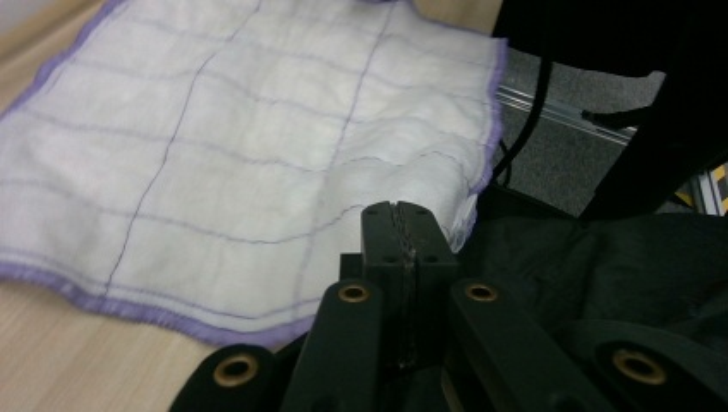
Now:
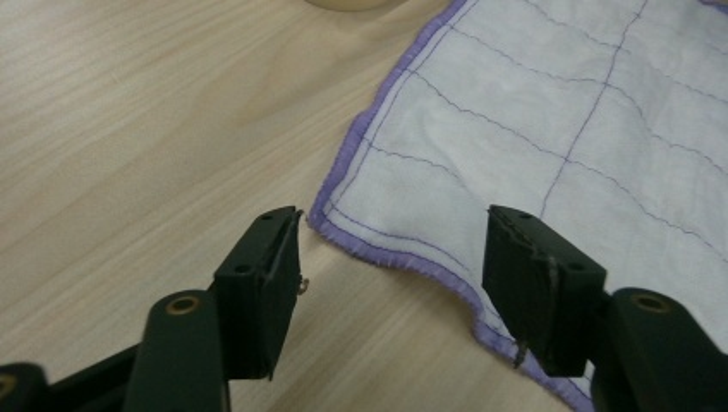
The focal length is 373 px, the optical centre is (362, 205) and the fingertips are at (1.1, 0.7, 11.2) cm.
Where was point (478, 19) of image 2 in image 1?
[101, 48]
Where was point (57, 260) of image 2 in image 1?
out of view
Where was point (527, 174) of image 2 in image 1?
[138, 162]
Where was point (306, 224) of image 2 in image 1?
out of view
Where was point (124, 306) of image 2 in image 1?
out of view
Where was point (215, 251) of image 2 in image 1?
out of view
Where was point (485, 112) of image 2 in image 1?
[98, 124]
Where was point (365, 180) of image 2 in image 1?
out of view
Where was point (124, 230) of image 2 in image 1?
out of view
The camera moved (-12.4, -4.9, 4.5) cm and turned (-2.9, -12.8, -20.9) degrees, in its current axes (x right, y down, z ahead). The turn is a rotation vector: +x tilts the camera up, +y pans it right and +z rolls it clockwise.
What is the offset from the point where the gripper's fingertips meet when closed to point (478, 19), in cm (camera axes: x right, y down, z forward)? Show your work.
In image 1: (101, 48)
Lens distortion: small
Without the rotation = (101, 48) rotated by (2.9, 12.8, 20.9) degrees = (271, -20)
Parallax in x = 271 - 478 = -207 px
Pixels from centre = 271 - 362 = -91 px
Depth = (focal length * move right - pixels from centre * move ahead) / parallax = (373 * (-12.4) - (-91) * 4.5) / (-207) = (-4625.2 - (-409.5)) / (-207) = -4215.7 / (-207) = 20.4 cm
Right of the camera = (x - centre x) * depth / focal length = (478 - 362) * 20.4 / 373 = 6.3 cm
Down from the camera = (y - centre y) * depth / focal length = (19 - 205) * 20.4 / 373 = -10.2 cm
From the fingertips = (right, down, depth) - fingertips = (6.3, -10.2, 20.4) - (1.1, 0.7, 11.2) = (5.2, -10.9, 9.2) cm
Between the fingers? no
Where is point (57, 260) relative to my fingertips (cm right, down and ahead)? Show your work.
In image 1: out of view, so can't triangulate
Estimated depth ≈ 12.2 cm
Right of the camera = (x - centre x) * depth / focal length = (57 - 362) * 12.2 / 373 = -10.0 cm
Down from the camera = (y - centre y) * depth / focal length = (260 - 205) * 12.2 / 373 = 1.8 cm
From the fingertips = (right, down, depth) - fingertips = (-10.0, 1.8, 12.2) - (1.1, 0.7, 11.2) = (-11.1, 1.1, 1.0) cm
Between the fingers? no
